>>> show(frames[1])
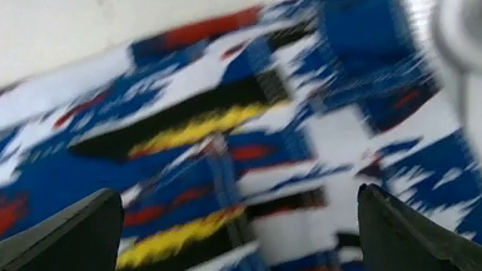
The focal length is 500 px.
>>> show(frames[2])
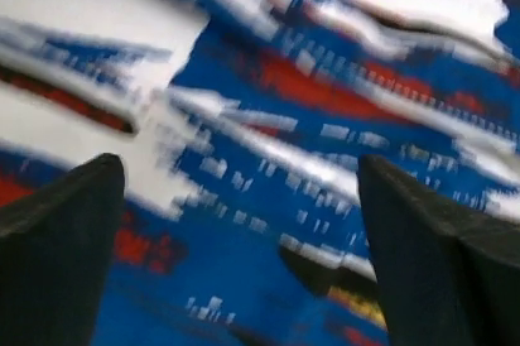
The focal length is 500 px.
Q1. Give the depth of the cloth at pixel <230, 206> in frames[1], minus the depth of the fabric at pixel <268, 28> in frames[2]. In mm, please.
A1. 66

